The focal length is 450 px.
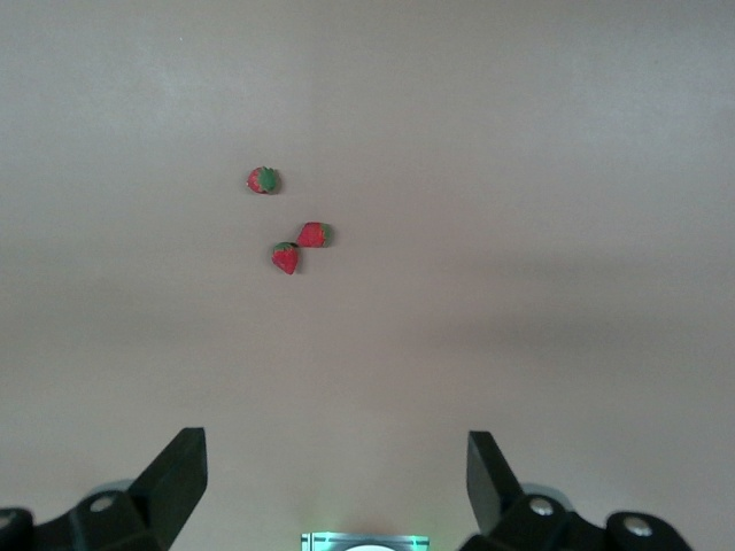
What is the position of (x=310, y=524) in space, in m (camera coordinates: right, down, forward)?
(-0.091, 0.374, 0.669)

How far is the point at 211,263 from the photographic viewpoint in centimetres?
56.1

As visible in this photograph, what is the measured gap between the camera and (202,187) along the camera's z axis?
1.759ft

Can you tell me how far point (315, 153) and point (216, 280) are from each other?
20.5 centimetres

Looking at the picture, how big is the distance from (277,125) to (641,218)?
0.455m

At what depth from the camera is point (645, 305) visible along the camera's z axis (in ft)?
1.881

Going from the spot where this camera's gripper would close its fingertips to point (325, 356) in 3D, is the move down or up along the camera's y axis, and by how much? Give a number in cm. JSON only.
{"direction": "down", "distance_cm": 4.6}

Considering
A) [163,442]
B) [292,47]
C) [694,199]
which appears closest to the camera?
[292,47]

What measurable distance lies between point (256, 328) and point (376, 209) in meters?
0.221

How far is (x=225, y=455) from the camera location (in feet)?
2.088

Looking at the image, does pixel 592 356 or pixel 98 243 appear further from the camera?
pixel 592 356

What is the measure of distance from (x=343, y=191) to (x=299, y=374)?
0.253m

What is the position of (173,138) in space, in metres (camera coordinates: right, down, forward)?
(-0.232, -0.164, 0.521)

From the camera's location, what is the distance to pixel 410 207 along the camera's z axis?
0.541 metres

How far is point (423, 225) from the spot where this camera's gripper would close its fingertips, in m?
0.410

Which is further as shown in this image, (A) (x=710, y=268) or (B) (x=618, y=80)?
(A) (x=710, y=268)

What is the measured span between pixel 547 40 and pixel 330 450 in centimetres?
58.9

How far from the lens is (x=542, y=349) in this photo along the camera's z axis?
590 mm

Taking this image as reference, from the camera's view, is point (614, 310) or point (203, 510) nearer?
point (614, 310)

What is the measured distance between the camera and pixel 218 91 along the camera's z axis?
1.662ft

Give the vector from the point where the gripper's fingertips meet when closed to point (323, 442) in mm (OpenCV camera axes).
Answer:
(-56, 175, 467)

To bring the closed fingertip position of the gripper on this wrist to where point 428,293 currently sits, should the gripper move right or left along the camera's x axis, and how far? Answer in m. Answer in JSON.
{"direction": "right", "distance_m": 0.086}

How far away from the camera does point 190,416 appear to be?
2.032 ft

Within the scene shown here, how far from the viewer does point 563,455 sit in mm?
634

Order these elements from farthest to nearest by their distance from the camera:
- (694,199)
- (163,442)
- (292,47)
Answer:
(163,442) > (694,199) > (292,47)

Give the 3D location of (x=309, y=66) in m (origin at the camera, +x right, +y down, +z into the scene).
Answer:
(-0.069, -0.239, 0.499)

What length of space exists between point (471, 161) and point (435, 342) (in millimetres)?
235
